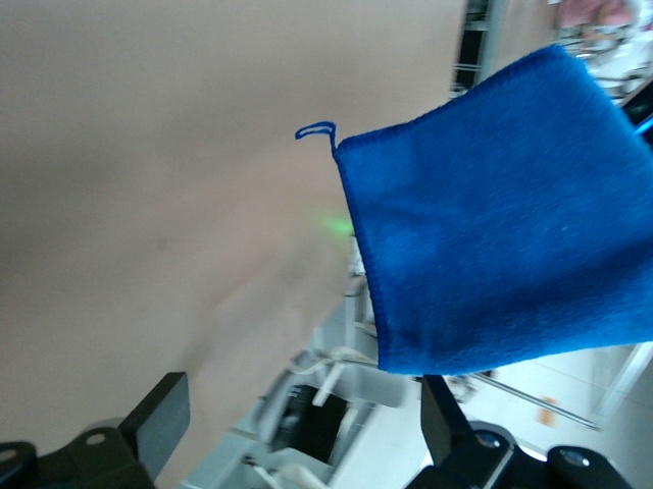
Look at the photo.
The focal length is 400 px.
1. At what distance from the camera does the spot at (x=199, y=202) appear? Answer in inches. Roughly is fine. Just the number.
24
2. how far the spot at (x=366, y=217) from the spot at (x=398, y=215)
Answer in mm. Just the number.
13
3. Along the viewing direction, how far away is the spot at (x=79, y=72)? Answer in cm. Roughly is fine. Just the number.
41
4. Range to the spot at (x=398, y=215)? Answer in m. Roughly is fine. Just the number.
0.16
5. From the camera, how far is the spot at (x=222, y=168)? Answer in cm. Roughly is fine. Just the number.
63
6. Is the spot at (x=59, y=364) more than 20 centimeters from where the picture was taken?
Yes.
